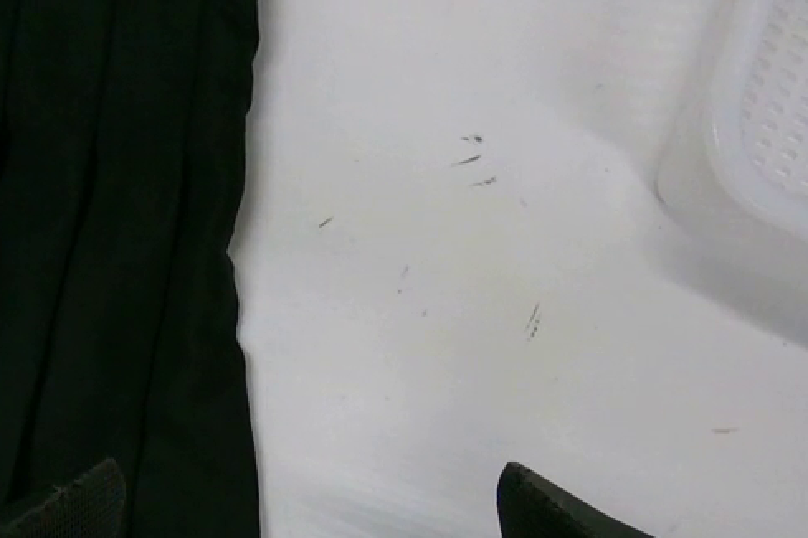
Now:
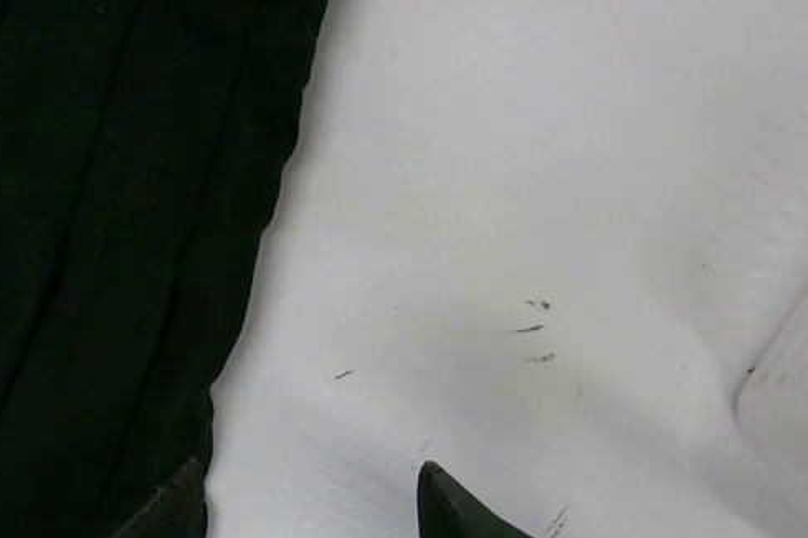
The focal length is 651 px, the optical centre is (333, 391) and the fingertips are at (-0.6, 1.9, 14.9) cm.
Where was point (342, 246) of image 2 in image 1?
[309, 120]
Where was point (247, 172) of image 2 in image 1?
[225, 63]
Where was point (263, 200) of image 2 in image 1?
[241, 81]
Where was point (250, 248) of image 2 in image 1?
[238, 120]
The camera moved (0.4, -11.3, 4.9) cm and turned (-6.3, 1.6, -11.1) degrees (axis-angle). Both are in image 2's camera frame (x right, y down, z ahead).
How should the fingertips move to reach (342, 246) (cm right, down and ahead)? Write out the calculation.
Same point in image 1: (309, 120)
Lens distortion: small
With the camera's turn undone = (309, 120) rotated by (6.3, -1.6, 11.1) degrees = (352, 31)
Parallax in y = 31 − 246 = -215 px
Pixels from centre = 31 − 391 = -360 px
Depth = (focal length × move down − pixels from centre × move ahead) / parallax = (651 × (-11.3) − (-360) × 4.9) / (-215) = (-7356.3 − (-1764)) / (-215) = -5592.3 / (-215) = 26.0 cm
Right of the camera = (x − centre x) × depth / focal length = (342 − 333) × 26.0 / 651 = 0.4 cm
Down from the camera = (y − centre y) × depth / focal length = (246 − 391) × 26.0 / 651 = -5.8 cm
Offset = (right, down, depth) − fingertips = (0.4, -5.8, 26.0) − (-0.6, 1.9, 14.9) = (1.0, -7.7, 11.1) cm
Between the fingers? no
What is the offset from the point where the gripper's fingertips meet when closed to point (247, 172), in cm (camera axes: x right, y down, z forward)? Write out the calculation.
Same point in image 1: (225, 63)
Lens distortion: small
With the camera's turn undone = (225, 63) rotated by (6.3, -1.6, 11.1) degrees = (276, -52)
Parallax in y = -52 − 172 = -224 px
Pixels from centre = -52 − 391 = -443 px
Depth = (focal length × move down − pixels from centre × move ahead) / parallax = (651 × (-11.3) − (-443) × 4.9) / (-224) = (-7356.3 − (-2170.7)) / (-224) = -5185.6 / (-224) = 23.2 cm
Right of the camera = (x − centre x) × depth / focal length = (247 − 333) × 23.2 / 651 = -3.1 cm
Down from the camera = (y − centre y) × depth / focal length = (172 − 391) × 23.2 / 651 = -7.8 cm
Offset = (right, down, depth) − fingertips = (-3.1, -7.8, 23.2) − (-0.6, 1.9, 14.9) = (-2.5, -9.7, 8.3) cm
Between the fingers? no
